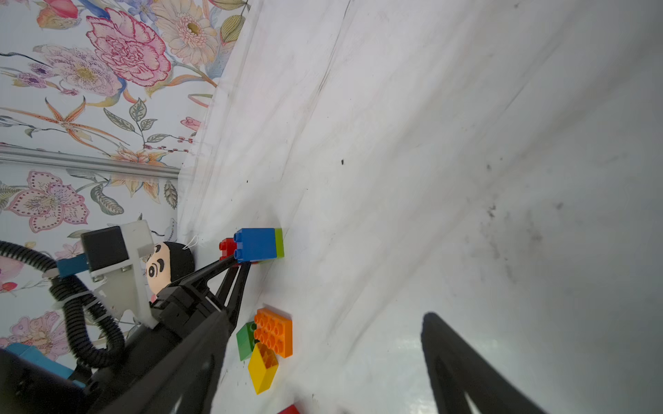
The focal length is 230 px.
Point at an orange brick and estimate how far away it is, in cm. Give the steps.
Position in the image: (272, 332)
Opposite edges: (267, 347), (283, 316)
Size in the image = √((283 − 267)² + (347 − 316)²) = 35 px
Actual size ≈ 3.9 cm
Depth = focal length × actual size ÷ size in the image = 230 × 3.9 ÷ 35 = 25.6 cm
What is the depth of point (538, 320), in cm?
10.3
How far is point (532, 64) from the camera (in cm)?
11.1
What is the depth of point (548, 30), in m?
0.107
